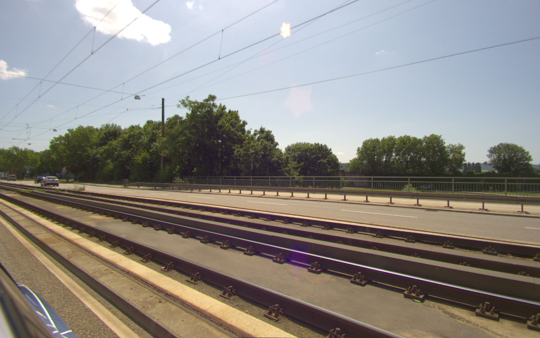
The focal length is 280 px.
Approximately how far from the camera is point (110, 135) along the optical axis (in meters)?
72.5

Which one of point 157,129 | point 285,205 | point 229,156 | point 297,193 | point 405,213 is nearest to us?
point 405,213

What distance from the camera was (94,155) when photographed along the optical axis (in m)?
67.4

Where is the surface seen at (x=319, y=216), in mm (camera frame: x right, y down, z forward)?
(1989, 1749, 10456)

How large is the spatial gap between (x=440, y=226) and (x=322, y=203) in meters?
8.68

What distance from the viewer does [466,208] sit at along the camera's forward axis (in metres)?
13.2

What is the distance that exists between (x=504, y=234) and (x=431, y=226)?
5.74 ft

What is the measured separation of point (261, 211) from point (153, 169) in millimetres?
35874

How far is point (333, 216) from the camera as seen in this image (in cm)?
1045

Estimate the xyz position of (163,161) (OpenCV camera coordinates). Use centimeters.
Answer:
(-1439, -86, 3965)

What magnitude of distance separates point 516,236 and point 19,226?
13.1m

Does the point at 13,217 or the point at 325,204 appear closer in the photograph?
the point at 13,217

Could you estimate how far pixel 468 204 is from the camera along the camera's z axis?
47.8ft

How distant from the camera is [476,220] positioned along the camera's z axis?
1001 centimetres

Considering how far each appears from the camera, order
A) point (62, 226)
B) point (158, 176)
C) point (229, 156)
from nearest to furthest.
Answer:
point (62, 226)
point (229, 156)
point (158, 176)

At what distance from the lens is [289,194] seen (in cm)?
2351

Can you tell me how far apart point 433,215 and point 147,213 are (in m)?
11.2

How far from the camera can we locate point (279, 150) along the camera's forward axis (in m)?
32.6

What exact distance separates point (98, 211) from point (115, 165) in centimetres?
5216

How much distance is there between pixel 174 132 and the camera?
3716 centimetres

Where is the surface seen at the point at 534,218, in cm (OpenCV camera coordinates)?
(1030, 188, 1076)

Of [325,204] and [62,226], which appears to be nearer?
[62,226]

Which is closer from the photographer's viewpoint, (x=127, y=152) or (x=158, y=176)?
(x=158, y=176)
